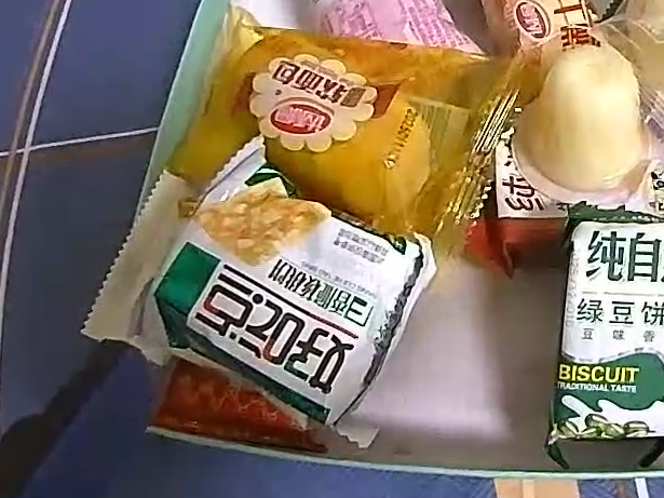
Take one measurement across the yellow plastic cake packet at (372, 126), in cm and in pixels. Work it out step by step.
Actual size: about 9.7 cm
Endpoints: (210, 82), (492, 159)
Size in pixels = sqrt((492 - 210)^2 + (159 - 82)^2) = 292 px
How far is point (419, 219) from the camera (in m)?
0.199
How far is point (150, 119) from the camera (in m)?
0.271
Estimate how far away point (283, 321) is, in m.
0.160
